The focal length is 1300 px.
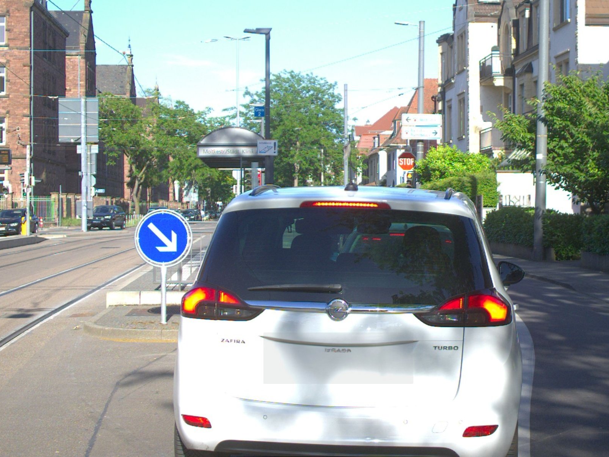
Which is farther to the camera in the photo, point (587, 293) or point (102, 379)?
point (587, 293)

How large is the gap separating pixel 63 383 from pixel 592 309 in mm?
10912

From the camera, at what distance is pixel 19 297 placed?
21.4 meters

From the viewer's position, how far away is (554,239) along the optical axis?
34436 millimetres

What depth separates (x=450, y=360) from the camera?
20.4 ft

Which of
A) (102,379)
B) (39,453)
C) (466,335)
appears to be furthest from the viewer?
(102,379)

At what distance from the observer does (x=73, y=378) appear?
1153cm

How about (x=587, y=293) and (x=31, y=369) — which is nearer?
(x=31, y=369)

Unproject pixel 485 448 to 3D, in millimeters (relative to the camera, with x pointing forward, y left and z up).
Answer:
(6188, -859, -1036)

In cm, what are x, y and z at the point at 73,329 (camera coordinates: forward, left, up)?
(1563, 276, -120)

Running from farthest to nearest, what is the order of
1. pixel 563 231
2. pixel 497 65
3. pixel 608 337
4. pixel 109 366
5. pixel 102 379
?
pixel 497 65 → pixel 563 231 → pixel 608 337 → pixel 109 366 → pixel 102 379

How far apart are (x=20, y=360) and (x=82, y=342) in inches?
64.4

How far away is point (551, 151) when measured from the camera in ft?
113

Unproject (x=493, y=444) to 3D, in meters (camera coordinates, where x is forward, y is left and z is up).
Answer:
(6.22, -0.90, -1.02)

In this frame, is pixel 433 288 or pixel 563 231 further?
pixel 563 231

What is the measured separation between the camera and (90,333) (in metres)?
15.3

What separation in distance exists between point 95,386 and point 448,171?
152ft

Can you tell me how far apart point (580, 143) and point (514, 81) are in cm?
2951

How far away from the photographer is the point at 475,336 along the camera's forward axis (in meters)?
6.23

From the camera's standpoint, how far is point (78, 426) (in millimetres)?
9122

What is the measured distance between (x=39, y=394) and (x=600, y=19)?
138 ft

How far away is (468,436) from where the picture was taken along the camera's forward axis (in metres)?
6.15

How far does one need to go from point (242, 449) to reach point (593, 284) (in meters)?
19.8
